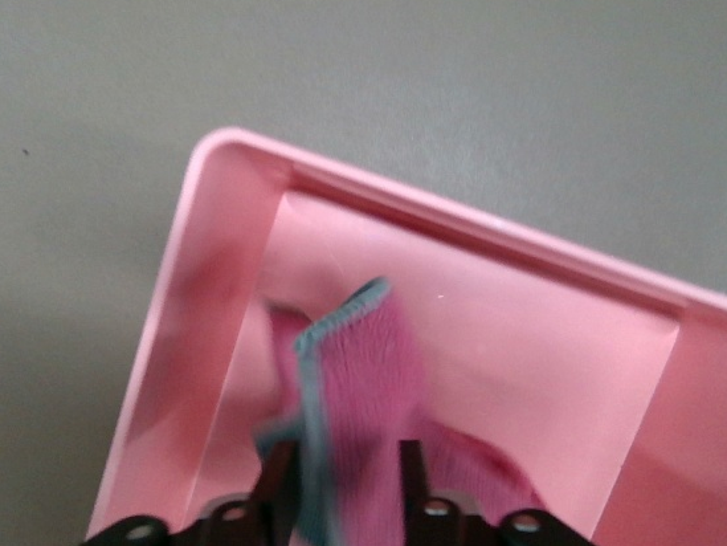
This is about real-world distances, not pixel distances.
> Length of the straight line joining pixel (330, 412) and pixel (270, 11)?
roughly 197 mm
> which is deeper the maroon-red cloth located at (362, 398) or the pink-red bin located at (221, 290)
the pink-red bin
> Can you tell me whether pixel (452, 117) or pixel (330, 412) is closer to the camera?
pixel (330, 412)
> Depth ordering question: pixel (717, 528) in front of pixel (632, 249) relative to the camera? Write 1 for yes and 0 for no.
1
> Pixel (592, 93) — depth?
roughly 252 mm
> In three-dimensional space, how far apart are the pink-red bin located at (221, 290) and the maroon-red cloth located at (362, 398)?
roughly 80 mm
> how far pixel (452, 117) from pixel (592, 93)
roughly 71 mm
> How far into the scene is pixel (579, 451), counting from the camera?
roughly 271 mm
